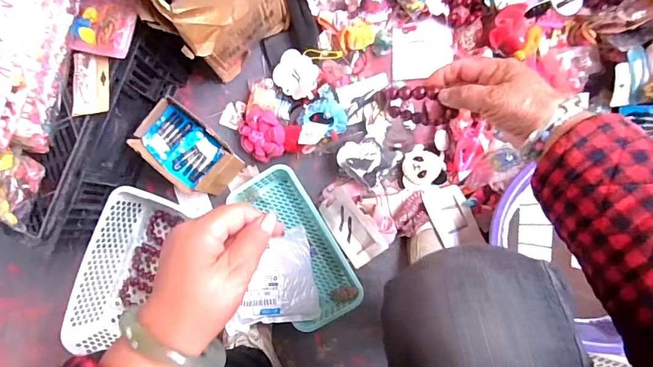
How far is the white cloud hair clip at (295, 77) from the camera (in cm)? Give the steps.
Opposite edges: (276, 65), (316, 88)
True span ≈ 7.7 cm
Apparent span = √((316 − 276)² + (88 − 65)²) = 46 px
Focal length ≈ 410 px
Distance = focal length × true span ÷ apparent span = 410 × 7.7 ÷ 46 = 68.6 cm
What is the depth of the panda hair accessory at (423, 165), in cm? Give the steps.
Opposite edges: (401, 168), (445, 168)
True span ≈ 7.3 cm
Apparent span = 445 − 401 = 44 px
Distance = focal length × true span ÷ apparent span = 410 × 7.3 ÷ 44 = 68.0 cm
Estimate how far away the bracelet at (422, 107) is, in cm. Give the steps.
Opposite edges: (378, 103), (456, 112)
True span ≈ 8.7 cm
Apparent span = √((456 − 378)² + (112 − 103)²) = 79 px
Distance = focal length × true span ÷ apparent span = 410 × 8.7 ÷ 79 = 45.2 cm
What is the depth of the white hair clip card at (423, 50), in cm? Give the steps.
Opposite edges: (423, 19), (423, 79)
True span ≈ 10.1 cm
Apparent span = 79 − 19 = 60 px
Distance = focal length × true span ÷ apparent span = 410 × 10.1 ÷ 60 = 69.0 cm
